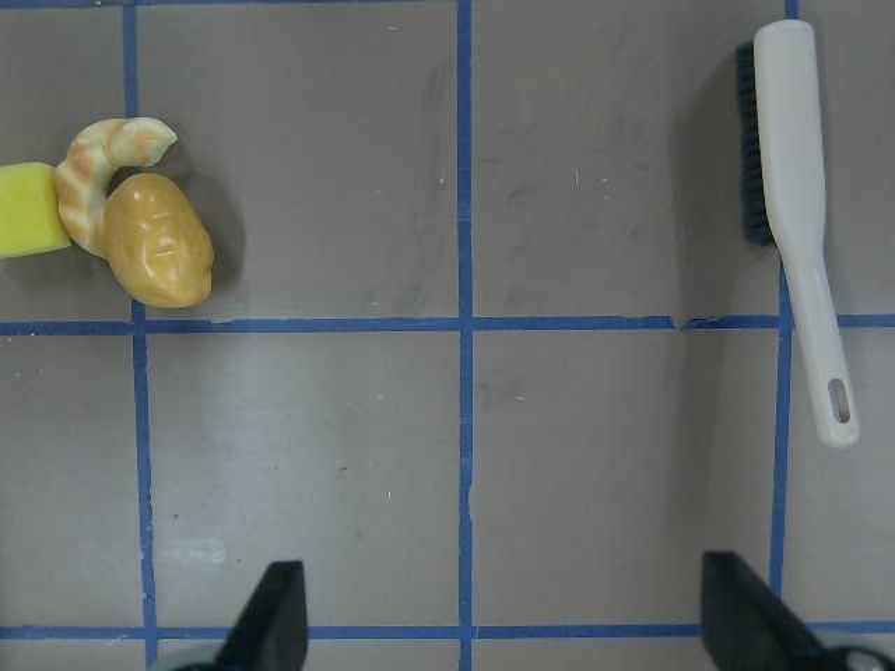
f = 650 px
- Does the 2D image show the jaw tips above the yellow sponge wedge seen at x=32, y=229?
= no
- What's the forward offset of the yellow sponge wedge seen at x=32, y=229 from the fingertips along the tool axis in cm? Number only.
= 30.1
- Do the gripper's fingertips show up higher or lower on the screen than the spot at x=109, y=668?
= higher
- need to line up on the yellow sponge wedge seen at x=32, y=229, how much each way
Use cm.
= left by 30.7 / up by 10.2
